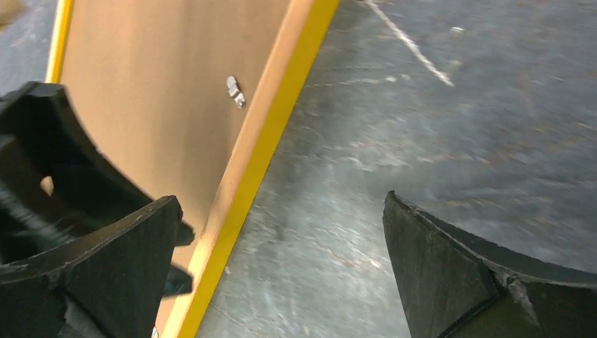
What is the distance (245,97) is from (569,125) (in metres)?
0.168

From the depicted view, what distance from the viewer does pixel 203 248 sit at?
0.799ft

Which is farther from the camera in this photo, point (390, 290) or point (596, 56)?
point (390, 290)

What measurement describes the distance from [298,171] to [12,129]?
14.5cm

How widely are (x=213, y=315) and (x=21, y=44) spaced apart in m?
0.516

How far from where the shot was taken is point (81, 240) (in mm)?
94

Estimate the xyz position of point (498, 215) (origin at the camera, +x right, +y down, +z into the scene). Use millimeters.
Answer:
(83, 19, 152)

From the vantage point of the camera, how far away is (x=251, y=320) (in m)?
0.244

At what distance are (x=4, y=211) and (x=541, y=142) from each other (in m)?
0.214

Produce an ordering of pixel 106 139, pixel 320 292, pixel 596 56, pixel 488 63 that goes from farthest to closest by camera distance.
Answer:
pixel 106 139, pixel 320 292, pixel 488 63, pixel 596 56

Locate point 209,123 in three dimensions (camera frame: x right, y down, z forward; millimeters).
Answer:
(-65, -33, 257)

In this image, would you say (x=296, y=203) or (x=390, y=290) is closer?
(x=390, y=290)

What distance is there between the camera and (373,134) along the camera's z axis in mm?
184

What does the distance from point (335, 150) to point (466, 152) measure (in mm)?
66

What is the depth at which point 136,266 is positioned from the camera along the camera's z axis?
105mm

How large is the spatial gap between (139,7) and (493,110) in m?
0.297

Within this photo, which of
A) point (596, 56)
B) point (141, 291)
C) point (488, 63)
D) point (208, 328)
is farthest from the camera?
point (208, 328)

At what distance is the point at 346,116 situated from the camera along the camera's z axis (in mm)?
193

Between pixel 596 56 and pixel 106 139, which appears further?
pixel 106 139

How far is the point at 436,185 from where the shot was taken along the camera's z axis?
166mm

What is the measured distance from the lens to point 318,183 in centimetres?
20.6

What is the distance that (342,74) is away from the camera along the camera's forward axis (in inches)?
7.59

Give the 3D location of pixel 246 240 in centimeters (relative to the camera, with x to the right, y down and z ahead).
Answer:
(-3.5, 4.8, 24.2)
